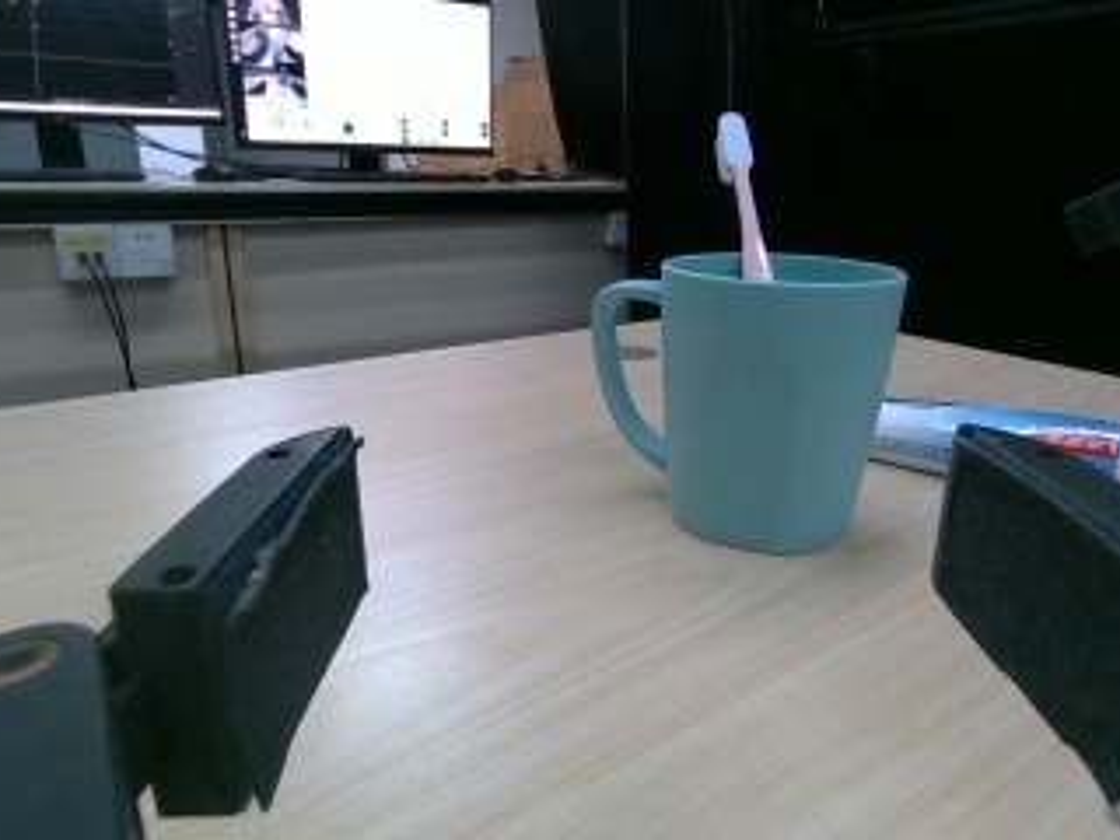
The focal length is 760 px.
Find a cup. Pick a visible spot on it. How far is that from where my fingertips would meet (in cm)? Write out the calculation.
Where the fingertips would meet: pixel (638, 470), depth ≈ 11.4 cm
Cup: pixel (778, 348), depth ≈ 24.7 cm
Ahead = object depth − fingertip depth = 24.7 − 11.4 = 13.3 cm
Right of the fingertips ≈ 5.7 cm
Down from the fingertips ≈ -3.1 cm
Total distance = √(ahead² + right² + down²) = √(13.3² + 5.7² + (-3.1)²) = 14.8 cm
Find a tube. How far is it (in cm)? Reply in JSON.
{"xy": [911, 439], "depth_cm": 35.2}
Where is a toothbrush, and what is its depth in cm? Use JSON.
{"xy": [729, 148], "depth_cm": 33.0}
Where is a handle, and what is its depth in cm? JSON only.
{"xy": [628, 288], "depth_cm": 30.1}
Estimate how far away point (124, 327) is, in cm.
127.9
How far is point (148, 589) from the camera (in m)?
0.060
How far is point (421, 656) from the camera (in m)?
0.220
